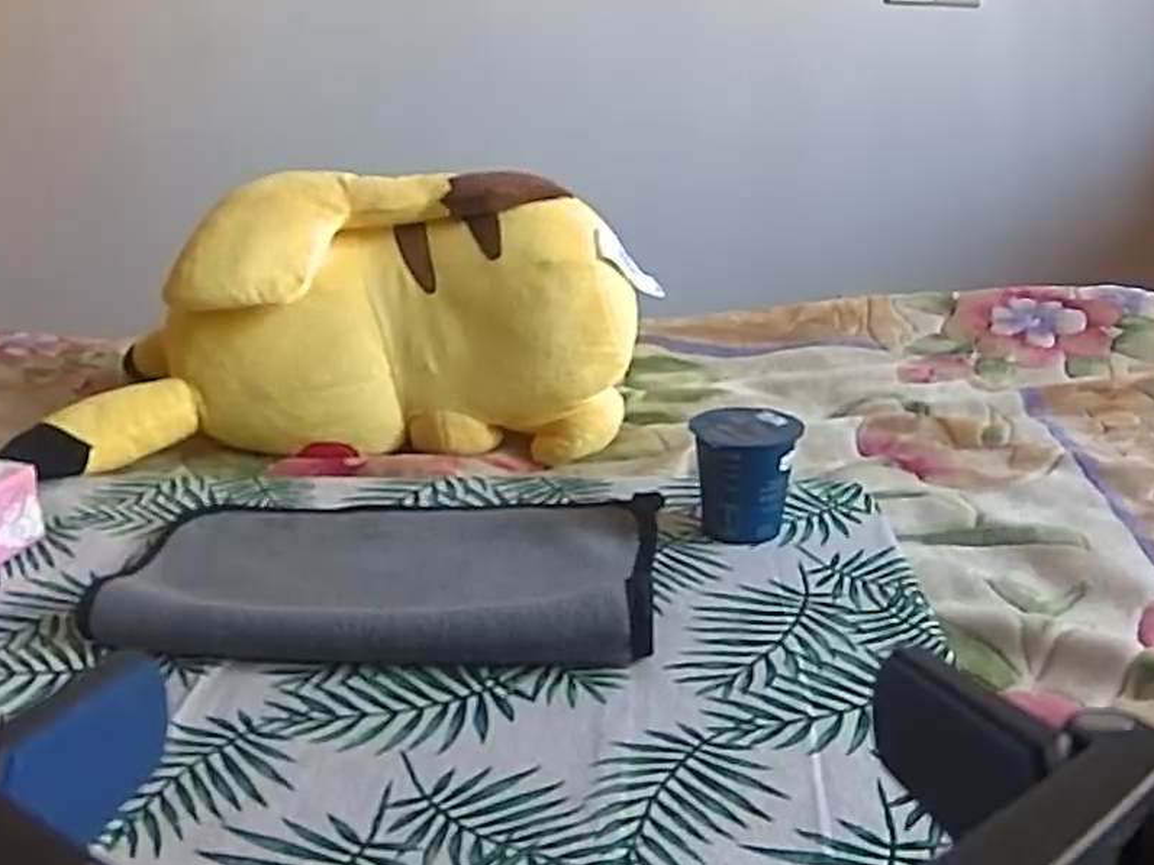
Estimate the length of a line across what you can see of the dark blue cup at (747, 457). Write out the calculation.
True size ≈ 7.9 cm
Opposite edges: (747, 409), (747, 544)
Size in the image = 544 − 409 = 135 px
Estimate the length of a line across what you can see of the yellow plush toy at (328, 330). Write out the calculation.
True size ≈ 21.2 cm
Opposite edges: (324, 173), (332, 441)
Size in the image = √((332 − 324)² + (441 − 173)²) = 268 px
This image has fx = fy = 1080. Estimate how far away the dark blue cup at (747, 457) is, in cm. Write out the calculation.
Depth = focal length × true size ÷ size in the image = 1080 × 7.9 ÷ 135 = 63.2 cm
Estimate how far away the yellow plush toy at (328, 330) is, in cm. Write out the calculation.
Depth = focal length × true size ÷ size in the image = 1080 × 21.2 ÷ 268 = 85.4 cm
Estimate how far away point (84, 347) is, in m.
1.139
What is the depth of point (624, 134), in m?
1.747
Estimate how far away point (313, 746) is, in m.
0.439
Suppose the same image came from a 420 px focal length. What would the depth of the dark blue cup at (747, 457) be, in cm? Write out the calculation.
Depth = focal length × true size ÷ size in the image = 420 × 7.9 ÷ 135 = 24.6 cm
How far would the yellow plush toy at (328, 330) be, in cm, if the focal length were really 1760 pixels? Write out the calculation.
Depth = focal length × true size ÷ size in the image = 1760 × 21.2 ÷ 268 = 139.2 cm
